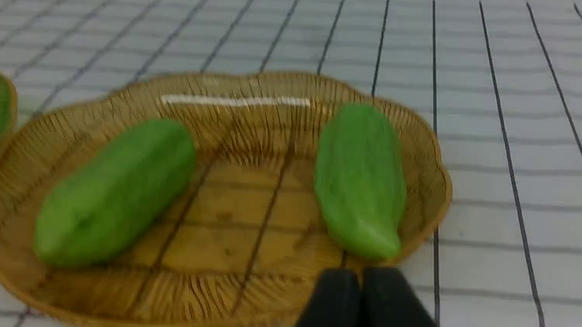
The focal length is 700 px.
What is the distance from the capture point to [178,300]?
1.157ft

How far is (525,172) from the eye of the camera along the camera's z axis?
0.45m

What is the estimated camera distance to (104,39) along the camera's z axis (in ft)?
2.16

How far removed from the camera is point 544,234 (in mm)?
391

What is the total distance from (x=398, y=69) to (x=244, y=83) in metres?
0.16

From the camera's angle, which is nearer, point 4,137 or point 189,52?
point 4,137

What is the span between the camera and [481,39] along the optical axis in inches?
25.68

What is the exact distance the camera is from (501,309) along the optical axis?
339 mm

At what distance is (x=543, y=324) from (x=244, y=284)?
0.15m

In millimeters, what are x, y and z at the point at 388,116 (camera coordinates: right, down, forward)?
(62, -30, 445)

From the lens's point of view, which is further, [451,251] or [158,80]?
[158,80]

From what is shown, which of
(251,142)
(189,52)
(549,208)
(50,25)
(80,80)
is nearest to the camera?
(549,208)

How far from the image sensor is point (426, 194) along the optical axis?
0.38 m

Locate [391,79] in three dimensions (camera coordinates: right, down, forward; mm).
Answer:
(84, -70, 579)

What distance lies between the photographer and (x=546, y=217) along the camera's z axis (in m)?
0.40

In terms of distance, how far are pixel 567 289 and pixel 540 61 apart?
308 mm

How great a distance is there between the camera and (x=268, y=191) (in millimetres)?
432

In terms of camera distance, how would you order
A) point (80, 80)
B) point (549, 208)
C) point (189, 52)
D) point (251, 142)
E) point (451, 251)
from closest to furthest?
point (451, 251) → point (549, 208) → point (251, 142) → point (80, 80) → point (189, 52)

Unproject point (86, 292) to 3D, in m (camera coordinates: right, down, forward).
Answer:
(-0.100, 0.063, 0.357)

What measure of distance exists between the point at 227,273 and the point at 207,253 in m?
0.02

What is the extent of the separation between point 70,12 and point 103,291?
44.4cm

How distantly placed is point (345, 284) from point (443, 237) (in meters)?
0.29

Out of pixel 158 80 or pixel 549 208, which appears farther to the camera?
pixel 158 80
